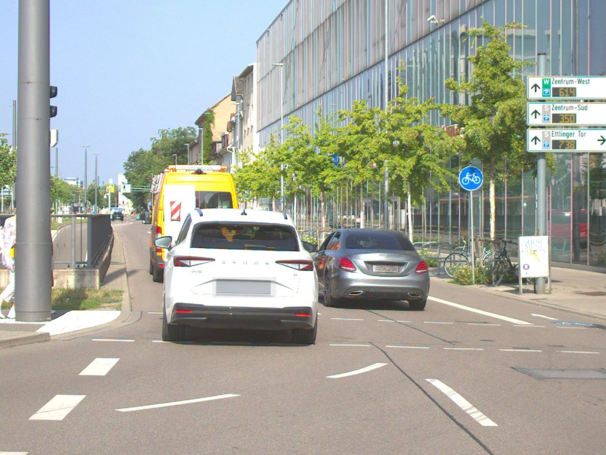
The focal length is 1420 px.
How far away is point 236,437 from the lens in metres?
10.3

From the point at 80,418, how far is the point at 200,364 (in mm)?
4205

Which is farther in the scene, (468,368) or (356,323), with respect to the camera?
(356,323)

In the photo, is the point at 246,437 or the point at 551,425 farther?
the point at 551,425

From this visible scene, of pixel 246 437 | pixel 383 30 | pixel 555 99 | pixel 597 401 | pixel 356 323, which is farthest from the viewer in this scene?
pixel 383 30

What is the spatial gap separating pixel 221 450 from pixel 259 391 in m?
3.27

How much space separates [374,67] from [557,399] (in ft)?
211

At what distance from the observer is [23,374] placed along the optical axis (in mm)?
13810

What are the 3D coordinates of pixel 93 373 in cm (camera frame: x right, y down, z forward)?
(-207, 142, 1395)

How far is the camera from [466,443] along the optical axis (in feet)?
33.6

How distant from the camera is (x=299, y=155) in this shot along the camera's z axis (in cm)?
7497

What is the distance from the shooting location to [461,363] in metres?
15.9

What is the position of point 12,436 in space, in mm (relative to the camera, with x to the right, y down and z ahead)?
(-2074, 1484, 10112)

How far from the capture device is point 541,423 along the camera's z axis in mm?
11368

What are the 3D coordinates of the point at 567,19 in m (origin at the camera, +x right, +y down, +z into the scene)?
(7.96, -6.22, 42.97)

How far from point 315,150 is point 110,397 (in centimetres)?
5330

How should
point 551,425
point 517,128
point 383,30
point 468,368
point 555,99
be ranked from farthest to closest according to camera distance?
point 383,30 → point 517,128 → point 555,99 → point 468,368 → point 551,425

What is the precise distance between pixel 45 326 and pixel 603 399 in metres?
8.47

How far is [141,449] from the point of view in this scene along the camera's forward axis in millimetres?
9784

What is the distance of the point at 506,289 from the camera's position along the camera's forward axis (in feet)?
111

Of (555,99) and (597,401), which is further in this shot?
(555,99)

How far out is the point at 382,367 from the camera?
15.2 metres

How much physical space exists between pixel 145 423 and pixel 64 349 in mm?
5382
